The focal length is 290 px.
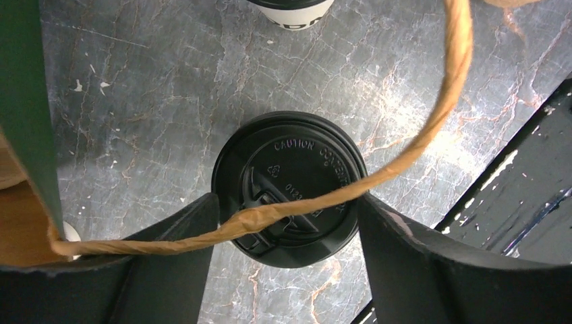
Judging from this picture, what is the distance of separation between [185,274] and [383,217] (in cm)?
7.4

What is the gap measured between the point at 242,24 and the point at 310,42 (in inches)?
2.41

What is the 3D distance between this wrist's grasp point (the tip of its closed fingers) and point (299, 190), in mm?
9

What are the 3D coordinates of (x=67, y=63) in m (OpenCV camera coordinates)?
(-0.206, -0.092, 0.266)

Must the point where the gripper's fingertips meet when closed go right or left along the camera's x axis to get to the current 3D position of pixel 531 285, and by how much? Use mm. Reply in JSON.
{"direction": "right", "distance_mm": 39}

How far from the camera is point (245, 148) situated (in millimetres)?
154

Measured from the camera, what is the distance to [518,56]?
0.247m

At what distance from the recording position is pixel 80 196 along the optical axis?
289 millimetres

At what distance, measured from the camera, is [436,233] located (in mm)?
92

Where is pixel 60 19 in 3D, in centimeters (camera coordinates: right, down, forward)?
(-20.7, -12.8, 25.9)

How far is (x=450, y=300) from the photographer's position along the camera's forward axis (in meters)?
0.063

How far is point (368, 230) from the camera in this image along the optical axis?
0.126 meters

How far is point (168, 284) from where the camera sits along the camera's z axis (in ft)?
0.286

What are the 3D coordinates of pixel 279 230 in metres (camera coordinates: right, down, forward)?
(-0.006, 0.036, 0.157)

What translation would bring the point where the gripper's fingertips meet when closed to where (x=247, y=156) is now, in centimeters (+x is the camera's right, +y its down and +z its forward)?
(-2.1, -2.2, 0.4)

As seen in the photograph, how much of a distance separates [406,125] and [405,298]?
20.2 centimetres

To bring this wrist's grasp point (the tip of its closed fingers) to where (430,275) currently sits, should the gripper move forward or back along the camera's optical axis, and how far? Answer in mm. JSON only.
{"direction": "back", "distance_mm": 78}

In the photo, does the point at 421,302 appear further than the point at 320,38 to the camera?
No

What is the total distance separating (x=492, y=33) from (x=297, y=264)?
0.250m

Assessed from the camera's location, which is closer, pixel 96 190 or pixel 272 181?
pixel 272 181

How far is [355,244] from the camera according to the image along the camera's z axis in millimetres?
285

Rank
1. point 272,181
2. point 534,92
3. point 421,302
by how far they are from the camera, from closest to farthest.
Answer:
point 421,302 → point 272,181 → point 534,92

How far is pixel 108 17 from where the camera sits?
0.844ft

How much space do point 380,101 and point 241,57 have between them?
0.129 m

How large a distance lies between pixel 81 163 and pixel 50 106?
59 millimetres

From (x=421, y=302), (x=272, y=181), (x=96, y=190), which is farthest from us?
(x=96, y=190)

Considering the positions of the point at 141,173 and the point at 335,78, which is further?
the point at 141,173
